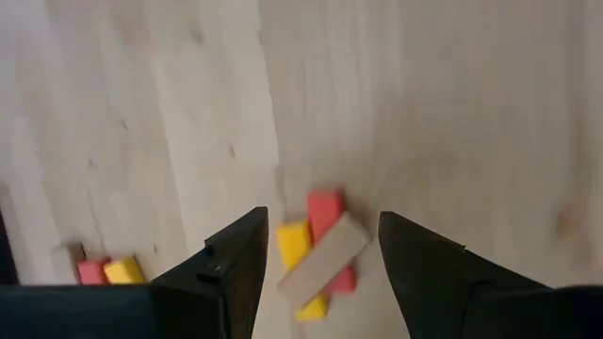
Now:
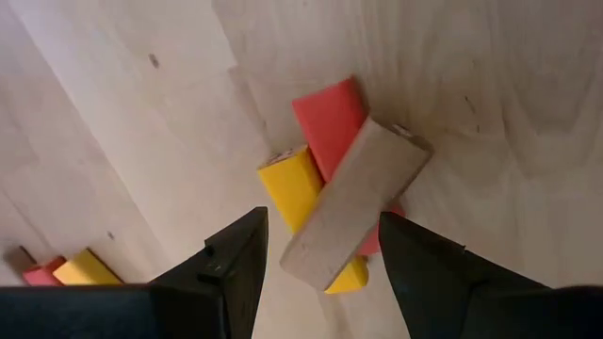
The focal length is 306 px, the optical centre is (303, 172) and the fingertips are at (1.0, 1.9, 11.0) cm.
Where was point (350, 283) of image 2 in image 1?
[317, 312]
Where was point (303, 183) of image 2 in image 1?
[301, 242]
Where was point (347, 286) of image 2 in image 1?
[314, 314]
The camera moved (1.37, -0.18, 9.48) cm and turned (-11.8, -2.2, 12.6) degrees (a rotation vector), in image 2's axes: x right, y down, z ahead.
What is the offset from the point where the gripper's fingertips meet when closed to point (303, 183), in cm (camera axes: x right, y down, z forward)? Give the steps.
In image 1: (301, 242)
Lens distortion: small
With the camera's turn undone = (301, 242) rotated by (11.8, 2.2, -12.6) degrees = (321, 176)
Shift in x = 321 - 303 = 18 px
Pixels from centre = 321 - 303 = 18 px
Depth = (focal length * move right - pixels from centre * move ahead) / shift = (306 * 1.37 - 18 * 9.48) / 18 = (419.22 - 170.64) / 18 = 248.58 / 18 = 13.8 cm
Right of the camera = (x - centre x) * depth / focal length = (303 - 303) * 13.8 / 306 = 0.0 cm
Down from the camera = (y - centre y) * depth / focal length = (183 - 172) * 13.8 / 306 = 0.5 cm
Offset = (right, down, depth) - fingertips = (0.0, 0.5, 13.8) - (1.0, 1.9, 11.0) = (-1.0, -1.4, 2.8) cm
Is that point where the fingertips would close? no
